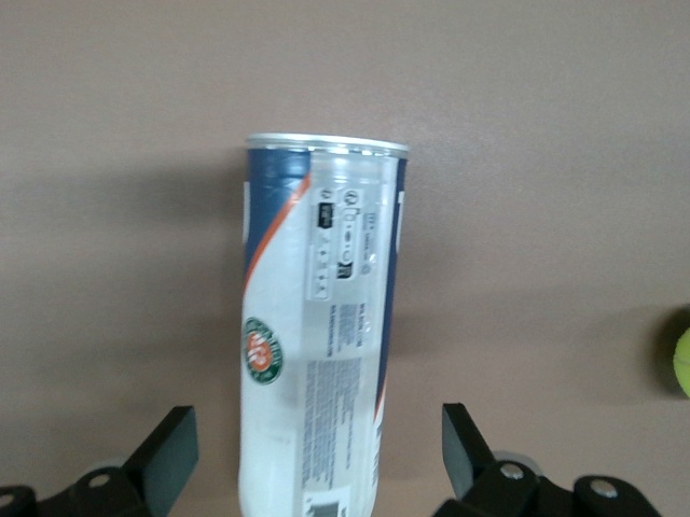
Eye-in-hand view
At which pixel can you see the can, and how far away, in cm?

x=319, y=322, 16.8 centimeters

